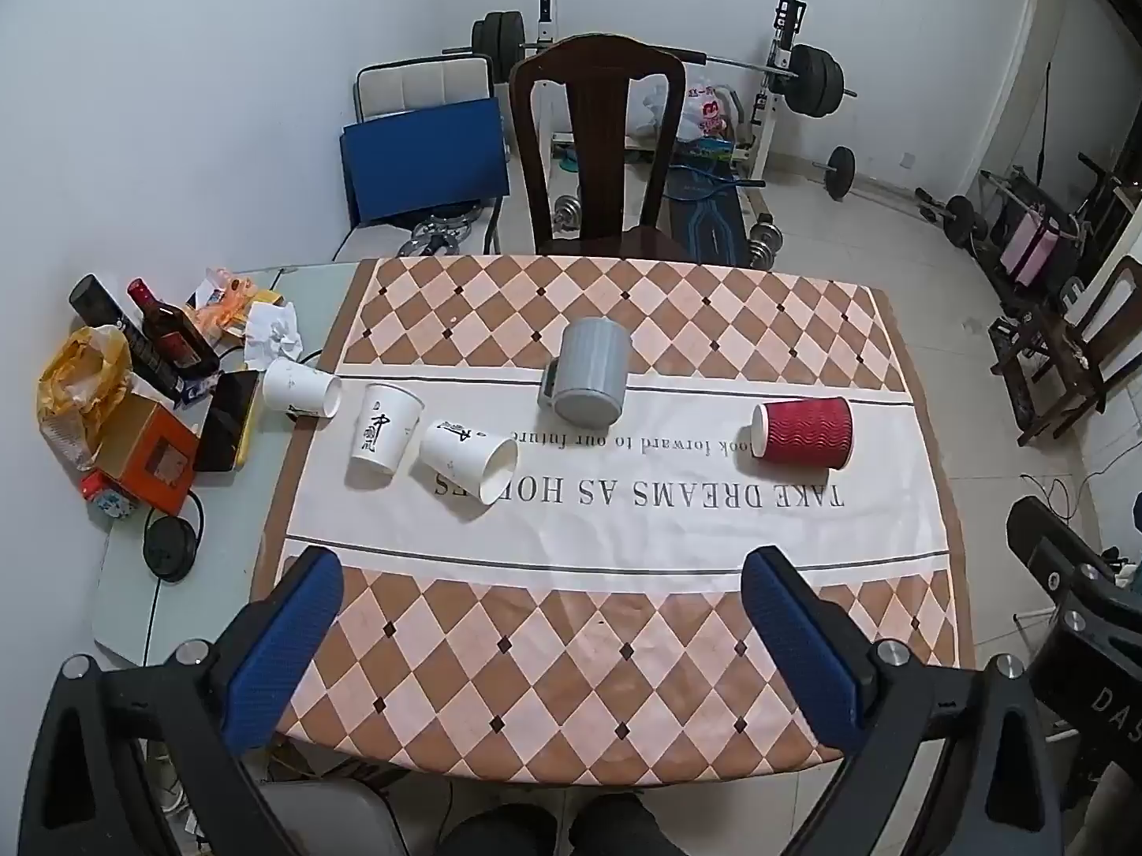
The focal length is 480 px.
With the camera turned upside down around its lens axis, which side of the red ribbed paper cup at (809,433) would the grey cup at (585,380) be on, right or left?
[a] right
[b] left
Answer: [a]
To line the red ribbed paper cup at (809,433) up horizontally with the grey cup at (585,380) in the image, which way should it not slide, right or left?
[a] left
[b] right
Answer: [b]
